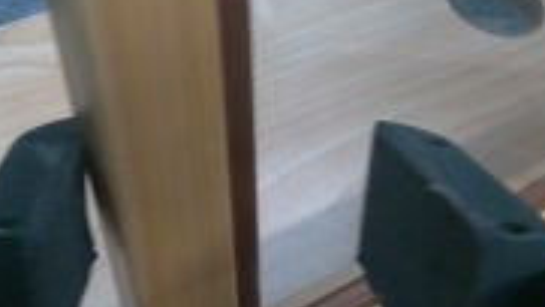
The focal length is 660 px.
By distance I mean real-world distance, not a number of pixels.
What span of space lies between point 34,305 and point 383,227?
52 mm

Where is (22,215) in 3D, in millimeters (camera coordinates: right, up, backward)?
(-29, -7, -73)

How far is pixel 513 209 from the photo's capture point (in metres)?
0.083

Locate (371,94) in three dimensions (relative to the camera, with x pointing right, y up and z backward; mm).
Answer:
(42, 26, -300)

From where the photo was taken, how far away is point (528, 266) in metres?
0.078

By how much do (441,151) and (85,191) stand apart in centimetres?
5.1

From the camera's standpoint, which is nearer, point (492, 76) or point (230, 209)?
point (230, 209)

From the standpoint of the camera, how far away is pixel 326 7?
324 millimetres

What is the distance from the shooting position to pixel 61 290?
0.083 m

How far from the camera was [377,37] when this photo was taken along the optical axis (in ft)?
1.049

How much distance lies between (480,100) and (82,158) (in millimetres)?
251

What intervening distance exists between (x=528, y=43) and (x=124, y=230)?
294 millimetres

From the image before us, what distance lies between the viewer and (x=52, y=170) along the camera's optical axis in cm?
8.4

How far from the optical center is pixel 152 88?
7.6 centimetres

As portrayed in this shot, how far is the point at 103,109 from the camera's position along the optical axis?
0.076 metres

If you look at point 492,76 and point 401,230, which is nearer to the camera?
point 401,230

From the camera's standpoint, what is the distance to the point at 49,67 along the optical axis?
10.76 inches

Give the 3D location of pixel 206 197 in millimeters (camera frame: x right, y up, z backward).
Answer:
(-9, -6, -88)
